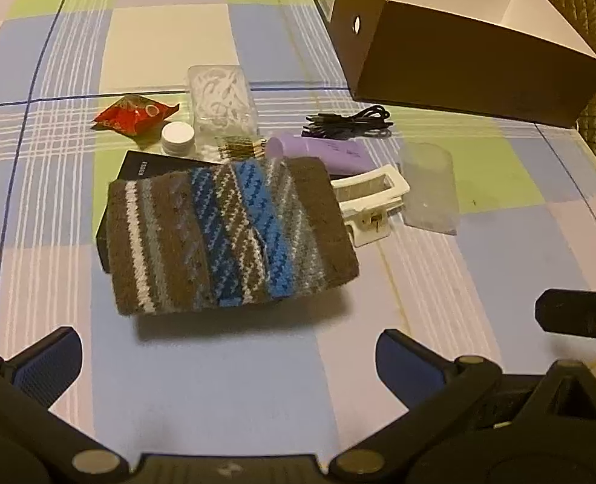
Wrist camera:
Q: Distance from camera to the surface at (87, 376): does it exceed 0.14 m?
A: yes
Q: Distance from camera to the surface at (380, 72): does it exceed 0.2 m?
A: yes
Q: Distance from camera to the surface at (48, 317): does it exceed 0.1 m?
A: yes
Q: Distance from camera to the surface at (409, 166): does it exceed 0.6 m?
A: no
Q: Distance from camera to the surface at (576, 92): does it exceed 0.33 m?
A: yes
